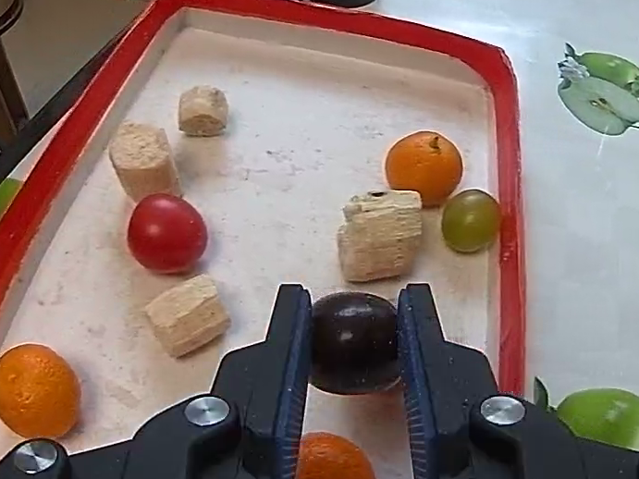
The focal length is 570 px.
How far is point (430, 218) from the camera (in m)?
0.26
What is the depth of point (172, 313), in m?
0.19
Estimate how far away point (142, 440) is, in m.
0.07
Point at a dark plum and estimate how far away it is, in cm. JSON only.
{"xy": [355, 344], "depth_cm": 11.8}
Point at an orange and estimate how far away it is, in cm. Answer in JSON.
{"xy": [34, 390], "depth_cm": 15.7}
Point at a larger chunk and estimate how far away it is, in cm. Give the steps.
Pixel: (378, 233)
Endpoints: (376, 192), (384, 279)
Span in pixels = √((384 − 376)² + (279 − 192)²) = 87 px
Real span ≈ 3.4 cm
Depth = focal length × real span ÷ span in pixels = 570 × 3.4 ÷ 87 = 22.3 cm
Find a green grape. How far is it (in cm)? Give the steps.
Pixel: (471, 221)
Endpoints: (471, 189), (471, 254)
Span in pixels = 254 − 189 = 65 px
Real span ≈ 2.8 cm
Depth = focal length × real span ÷ span in pixels = 570 × 2.8 ÷ 65 = 24.6 cm
